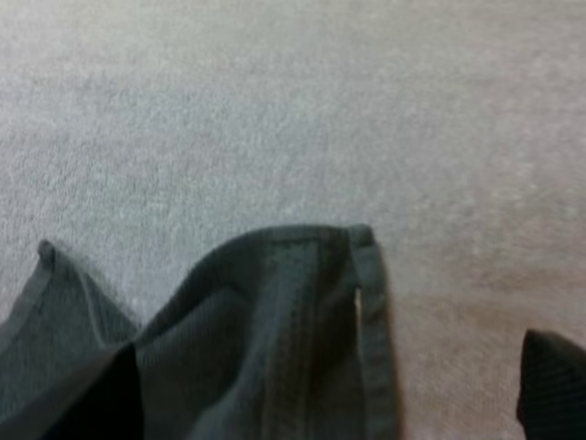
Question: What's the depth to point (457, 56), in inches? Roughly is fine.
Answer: Looks like 15in.

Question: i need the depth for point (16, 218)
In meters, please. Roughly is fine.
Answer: 0.37m, roughly.

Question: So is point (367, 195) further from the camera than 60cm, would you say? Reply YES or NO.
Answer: NO.

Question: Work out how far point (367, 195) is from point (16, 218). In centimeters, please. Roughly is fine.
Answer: It comes to 23cm.

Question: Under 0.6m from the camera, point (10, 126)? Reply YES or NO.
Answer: YES.

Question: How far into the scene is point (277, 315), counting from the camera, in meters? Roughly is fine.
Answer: Point (277, 315) sits about 0.31m away.

